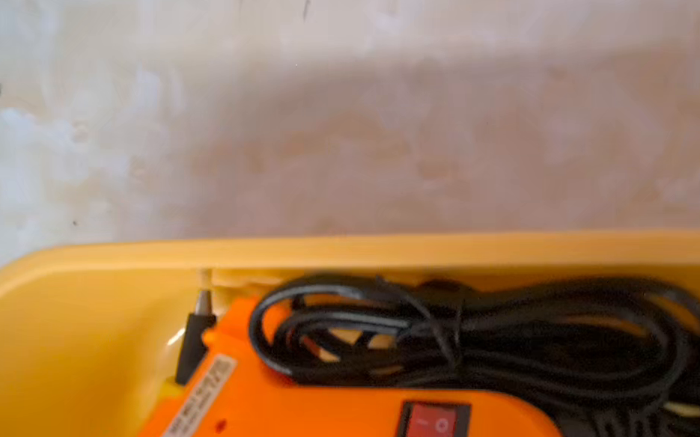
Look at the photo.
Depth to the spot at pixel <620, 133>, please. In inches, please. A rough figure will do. About 6 inches from the camera.
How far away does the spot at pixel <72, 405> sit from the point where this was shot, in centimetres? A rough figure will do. 17 centimetres or so.
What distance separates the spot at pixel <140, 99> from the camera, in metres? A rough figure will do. I'd say 0.21 metres.
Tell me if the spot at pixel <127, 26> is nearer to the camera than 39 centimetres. yes
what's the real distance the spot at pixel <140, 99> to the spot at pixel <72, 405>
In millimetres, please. roughly 104 millimetres
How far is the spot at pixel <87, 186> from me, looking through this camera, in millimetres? Roughly 212 millimetres.
